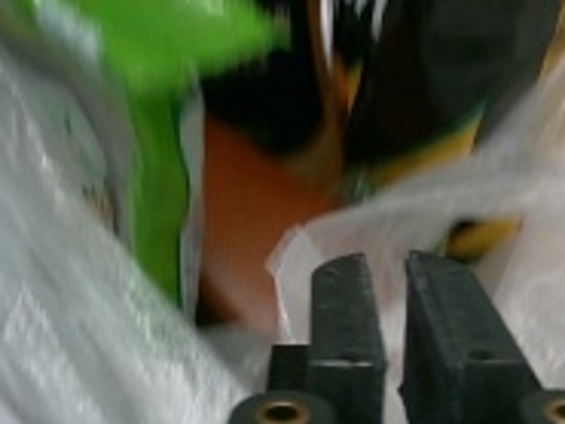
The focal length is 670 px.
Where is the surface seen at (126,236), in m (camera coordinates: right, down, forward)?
(-0.036, 0.006, 0.157)

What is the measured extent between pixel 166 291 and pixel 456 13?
0.09m

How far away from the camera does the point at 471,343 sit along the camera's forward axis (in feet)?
0.26

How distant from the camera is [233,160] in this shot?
0.22 metres

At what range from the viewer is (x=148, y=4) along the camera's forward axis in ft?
0.45

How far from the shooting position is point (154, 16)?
13.5 cm

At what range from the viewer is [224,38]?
127 mm

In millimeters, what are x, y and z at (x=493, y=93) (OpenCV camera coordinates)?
(52, -29, 164)

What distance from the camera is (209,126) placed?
232 millimetres

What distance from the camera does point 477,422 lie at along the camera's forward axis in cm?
7.3

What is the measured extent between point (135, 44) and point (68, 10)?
0.02 meters

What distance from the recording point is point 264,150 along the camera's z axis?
0.25 metres

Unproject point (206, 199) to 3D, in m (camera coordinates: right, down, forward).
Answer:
(-0.023, -0.003, 0.204)

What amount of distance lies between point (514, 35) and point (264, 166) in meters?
0.09

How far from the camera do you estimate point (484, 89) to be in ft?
0.54

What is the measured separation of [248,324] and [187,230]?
0.099ft
